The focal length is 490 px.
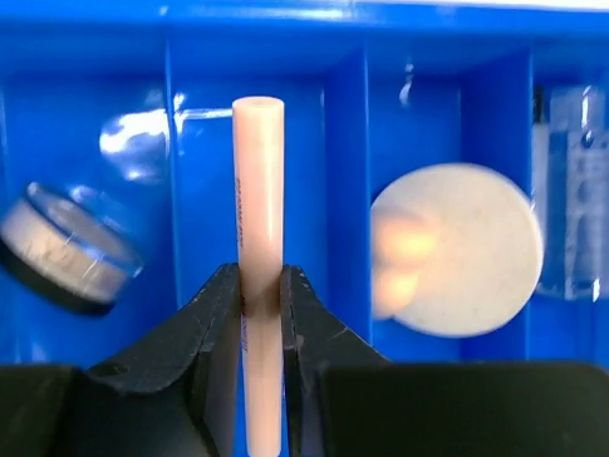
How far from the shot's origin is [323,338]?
0.089 meters

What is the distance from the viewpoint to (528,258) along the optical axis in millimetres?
226

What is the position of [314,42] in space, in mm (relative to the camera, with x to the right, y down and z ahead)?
(4, -74, 194)

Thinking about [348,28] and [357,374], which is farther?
[348,28]

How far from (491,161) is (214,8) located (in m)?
0.157

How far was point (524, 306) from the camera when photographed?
0.784 feet

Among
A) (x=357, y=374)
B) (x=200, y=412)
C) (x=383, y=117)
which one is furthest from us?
(x=383, y=117)

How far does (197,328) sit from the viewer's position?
94mm

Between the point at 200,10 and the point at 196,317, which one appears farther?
the point at 200,10

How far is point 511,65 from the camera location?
0.229 meters

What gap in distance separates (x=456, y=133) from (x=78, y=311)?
0.693 ft

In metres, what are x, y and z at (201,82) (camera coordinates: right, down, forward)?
(-0.051, -0.072, 0.239)

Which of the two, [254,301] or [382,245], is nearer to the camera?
[254,301]

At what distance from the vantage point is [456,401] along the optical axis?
0.033 metres

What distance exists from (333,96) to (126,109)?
0.101 m

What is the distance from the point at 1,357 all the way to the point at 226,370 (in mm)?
164

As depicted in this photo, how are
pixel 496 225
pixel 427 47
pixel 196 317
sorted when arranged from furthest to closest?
pixel 496 225 > pixel 427 47 > pixel 196 317

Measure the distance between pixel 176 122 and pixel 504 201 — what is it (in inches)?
6.28

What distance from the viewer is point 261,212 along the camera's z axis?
0.123m

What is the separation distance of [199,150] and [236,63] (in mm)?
48

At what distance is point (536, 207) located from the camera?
0.865 ft

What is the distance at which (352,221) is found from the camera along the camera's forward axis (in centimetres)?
22.6

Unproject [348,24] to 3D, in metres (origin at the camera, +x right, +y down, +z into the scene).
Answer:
(0.016, -0.074, 0.178)
